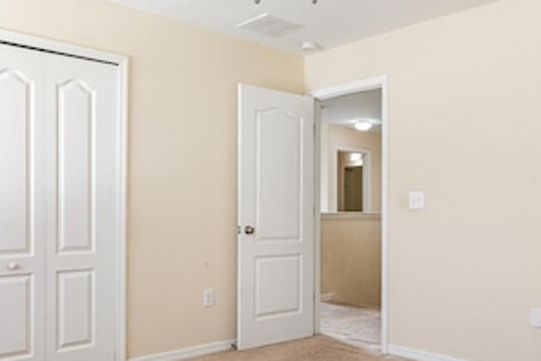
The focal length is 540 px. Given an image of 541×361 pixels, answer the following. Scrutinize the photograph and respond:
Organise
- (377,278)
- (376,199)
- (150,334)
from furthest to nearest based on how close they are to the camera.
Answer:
(376,199) > (377,278) > (150,334)

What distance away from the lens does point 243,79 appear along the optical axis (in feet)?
14.6

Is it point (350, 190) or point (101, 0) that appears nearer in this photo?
point (101, 0)

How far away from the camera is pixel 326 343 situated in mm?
4358

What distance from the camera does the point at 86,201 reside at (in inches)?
141

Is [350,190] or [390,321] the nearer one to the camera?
[390,321]

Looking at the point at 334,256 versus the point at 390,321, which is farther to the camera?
the point at 334,256

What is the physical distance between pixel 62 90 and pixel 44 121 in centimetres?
23

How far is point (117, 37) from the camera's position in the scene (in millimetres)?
3796

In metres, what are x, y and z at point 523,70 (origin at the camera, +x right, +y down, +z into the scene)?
(1.61, -0.69, 3.37)

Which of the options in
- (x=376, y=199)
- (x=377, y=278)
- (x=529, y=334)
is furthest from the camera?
(x=376, y=199)

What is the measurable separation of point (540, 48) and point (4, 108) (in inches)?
127

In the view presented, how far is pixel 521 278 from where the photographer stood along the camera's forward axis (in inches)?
130

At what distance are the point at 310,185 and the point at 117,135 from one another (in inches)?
67.0

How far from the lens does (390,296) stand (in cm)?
404

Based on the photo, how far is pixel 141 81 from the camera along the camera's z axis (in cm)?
388

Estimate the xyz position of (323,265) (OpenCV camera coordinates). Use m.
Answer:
(0.68, 1.08, 6.73)

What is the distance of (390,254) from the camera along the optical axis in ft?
13.4

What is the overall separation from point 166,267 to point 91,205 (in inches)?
27.5

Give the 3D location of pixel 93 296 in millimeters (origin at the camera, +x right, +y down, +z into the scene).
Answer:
(-1134, 761, 3579)

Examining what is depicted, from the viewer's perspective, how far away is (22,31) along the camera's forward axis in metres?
3.41

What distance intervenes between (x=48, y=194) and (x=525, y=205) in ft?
9.73

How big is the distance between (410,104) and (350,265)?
9.51 ft
